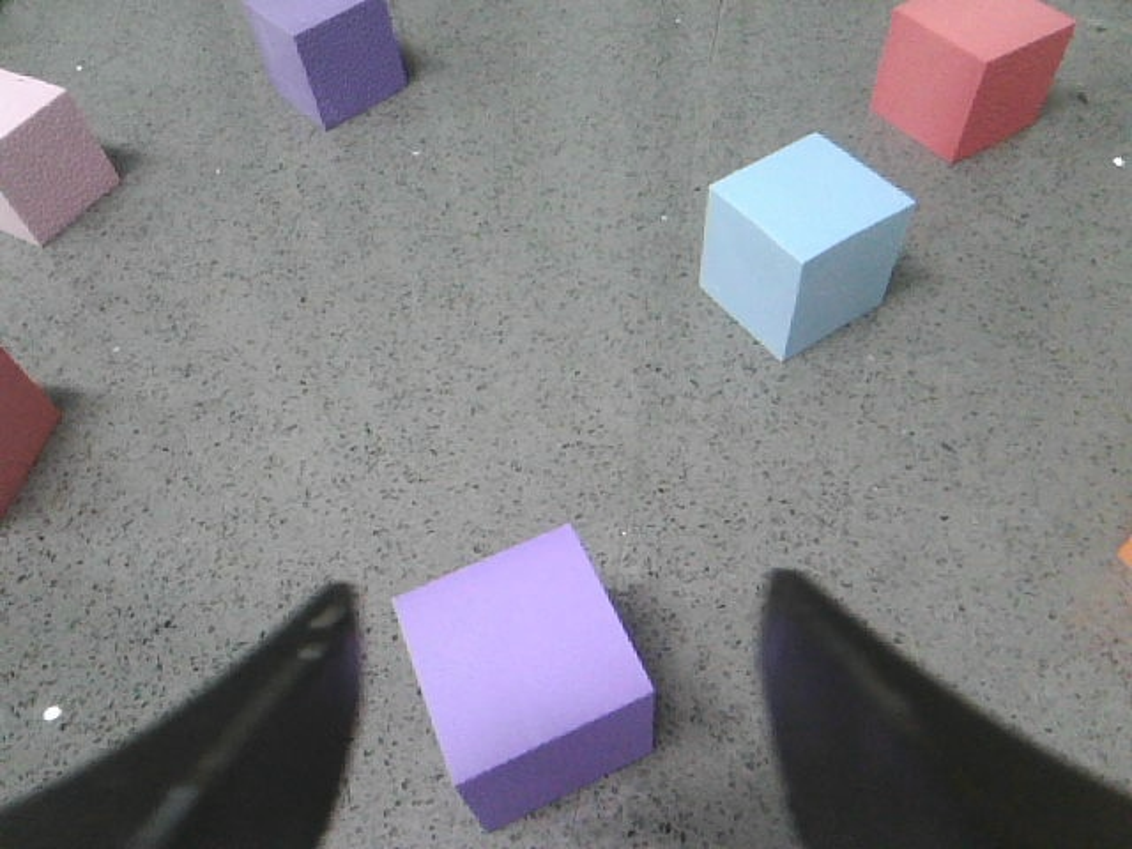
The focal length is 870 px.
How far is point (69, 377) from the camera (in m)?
0.412
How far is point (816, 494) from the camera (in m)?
0.349
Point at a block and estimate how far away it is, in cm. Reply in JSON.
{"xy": [536, 688], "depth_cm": 24.9}
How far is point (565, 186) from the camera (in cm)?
47.2
